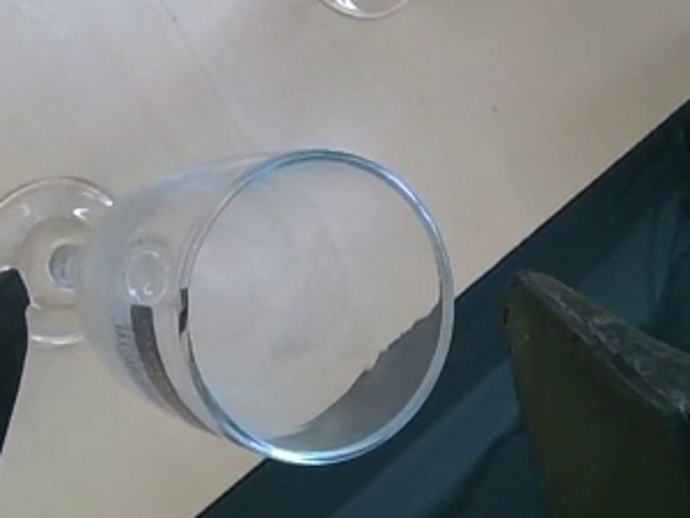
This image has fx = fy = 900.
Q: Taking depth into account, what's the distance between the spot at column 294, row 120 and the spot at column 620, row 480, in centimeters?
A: 29.8 centimeters.
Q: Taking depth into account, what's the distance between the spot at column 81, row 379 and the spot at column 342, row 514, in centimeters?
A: 13.2 centimeters.
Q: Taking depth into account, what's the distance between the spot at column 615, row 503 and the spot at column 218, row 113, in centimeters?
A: 28.8 centimeters.
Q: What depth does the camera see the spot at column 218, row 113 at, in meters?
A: 0.368 meters.
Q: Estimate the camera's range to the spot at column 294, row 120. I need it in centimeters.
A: 38.5 centimeters.
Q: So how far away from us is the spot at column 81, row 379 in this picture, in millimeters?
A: 344 millimeters.
